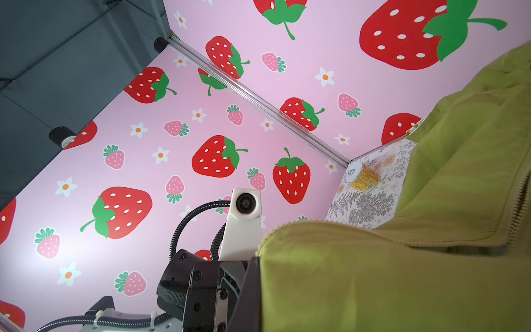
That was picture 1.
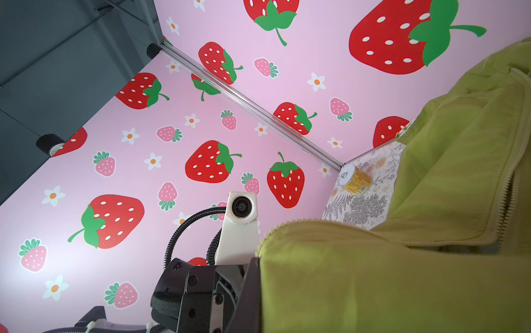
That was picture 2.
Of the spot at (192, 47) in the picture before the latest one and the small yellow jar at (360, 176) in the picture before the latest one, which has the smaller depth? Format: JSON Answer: {"result": "small yellow jar at (360, 176) in the picture before the latest one"}
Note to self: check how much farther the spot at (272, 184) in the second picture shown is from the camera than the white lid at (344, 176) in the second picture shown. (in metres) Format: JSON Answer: {"result_m": 0.206}
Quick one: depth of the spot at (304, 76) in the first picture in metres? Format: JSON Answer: {"result_m": 0.618}
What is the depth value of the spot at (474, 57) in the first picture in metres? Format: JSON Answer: {"result_m": 0.357}
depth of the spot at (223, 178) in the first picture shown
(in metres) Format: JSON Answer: {"result_m": 0.741}
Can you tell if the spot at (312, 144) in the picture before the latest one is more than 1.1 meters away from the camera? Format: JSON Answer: {"result": false}
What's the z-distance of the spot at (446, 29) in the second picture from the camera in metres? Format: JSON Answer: {"result_m": 0.348}
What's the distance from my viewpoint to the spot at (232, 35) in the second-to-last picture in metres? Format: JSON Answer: {"result_m": 0.654}
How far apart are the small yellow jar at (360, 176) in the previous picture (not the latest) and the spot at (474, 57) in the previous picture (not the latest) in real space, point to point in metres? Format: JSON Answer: {"result_m": 0.311}
